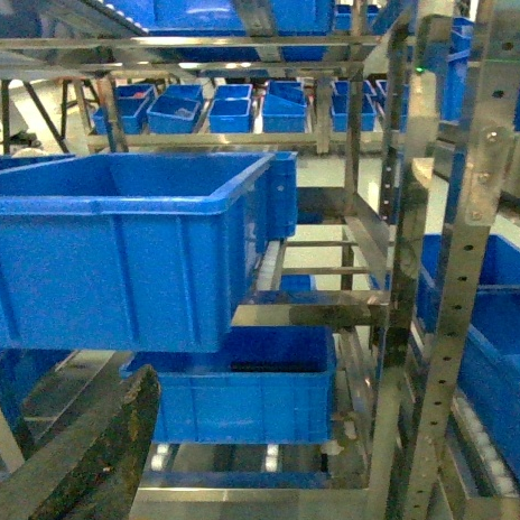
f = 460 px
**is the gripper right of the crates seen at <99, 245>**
yes

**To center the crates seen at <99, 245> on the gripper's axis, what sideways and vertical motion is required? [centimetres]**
21.6 centimetres left, then 12.9 centimetres down.

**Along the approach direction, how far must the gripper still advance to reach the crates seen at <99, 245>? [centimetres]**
Roughly 33.0 centimetres.

